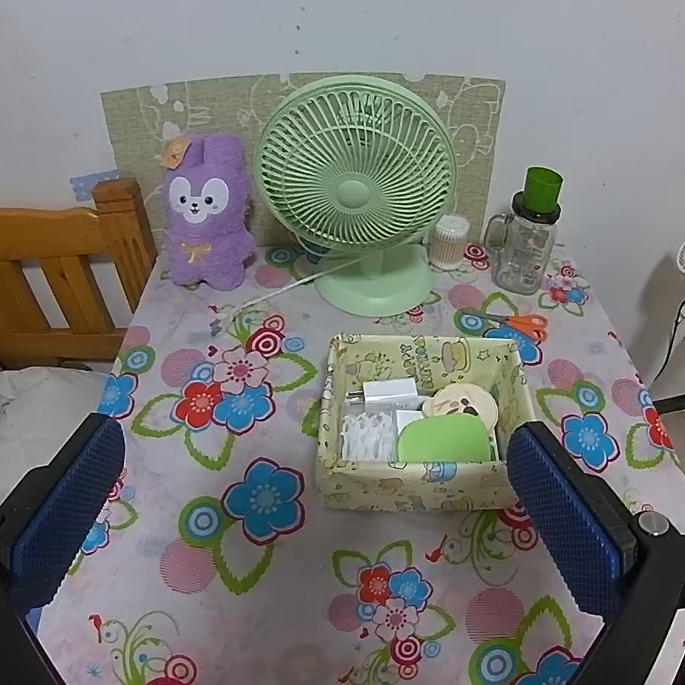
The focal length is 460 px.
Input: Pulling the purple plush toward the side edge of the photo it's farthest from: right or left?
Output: Right
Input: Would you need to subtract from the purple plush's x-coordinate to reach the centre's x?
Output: No
